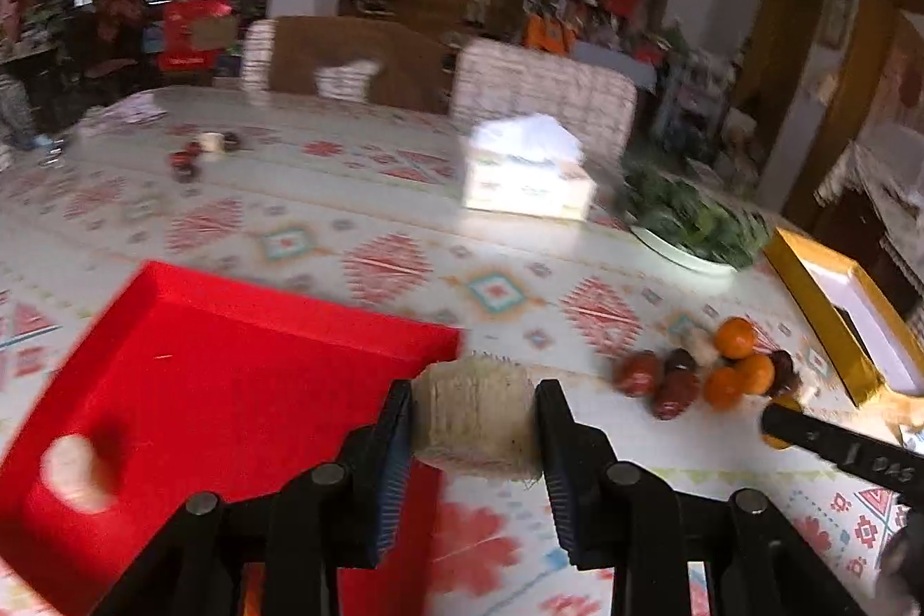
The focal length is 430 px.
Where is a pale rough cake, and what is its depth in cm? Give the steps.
Position in the image: (475, 417)
Opposite edges: (415, 419), (533, 415)
Size in the image = sqrt((533 - 415)**2 + (419 - 415)**2) = 118 px
Real size ~ 3.0 cm
Depth = focal length * real size / size in the image = 430 * 3.0 / 118 = 10.9 cm
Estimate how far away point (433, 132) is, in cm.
62.5
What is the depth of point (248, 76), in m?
0.817
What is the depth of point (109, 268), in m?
0.271
